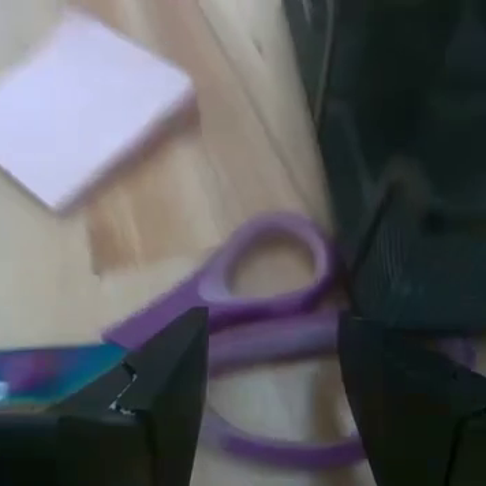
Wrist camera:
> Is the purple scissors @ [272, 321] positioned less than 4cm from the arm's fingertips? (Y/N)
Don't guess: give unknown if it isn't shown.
Y
